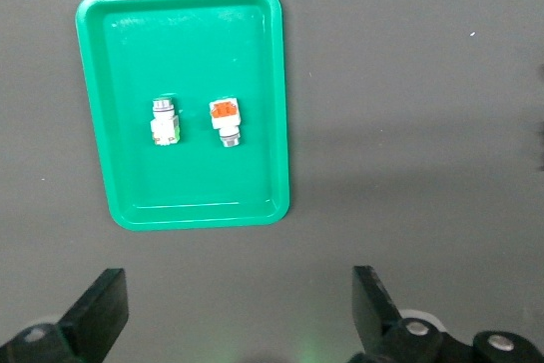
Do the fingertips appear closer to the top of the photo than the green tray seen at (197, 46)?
no

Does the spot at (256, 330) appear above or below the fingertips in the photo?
below

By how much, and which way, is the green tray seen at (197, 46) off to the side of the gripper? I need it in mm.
83 left

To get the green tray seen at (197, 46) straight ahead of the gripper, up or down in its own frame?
up

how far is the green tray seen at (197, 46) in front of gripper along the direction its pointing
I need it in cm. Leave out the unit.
37.7

